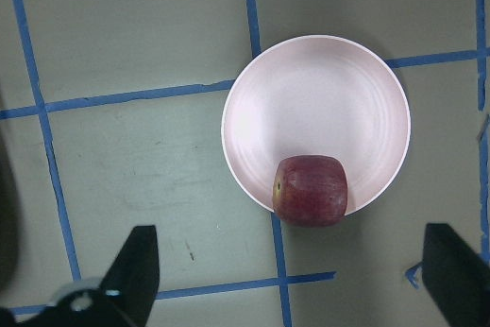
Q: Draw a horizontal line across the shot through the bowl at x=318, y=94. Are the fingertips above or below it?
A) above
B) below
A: B) below
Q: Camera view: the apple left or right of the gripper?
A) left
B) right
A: B) right
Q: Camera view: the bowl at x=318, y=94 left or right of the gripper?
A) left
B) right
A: B) right
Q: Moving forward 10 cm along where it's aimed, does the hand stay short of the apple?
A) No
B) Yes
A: B) Yes
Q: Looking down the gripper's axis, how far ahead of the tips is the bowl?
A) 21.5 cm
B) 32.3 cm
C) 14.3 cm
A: B) 32.3 cm
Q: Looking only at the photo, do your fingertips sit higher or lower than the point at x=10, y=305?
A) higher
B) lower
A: A) higher
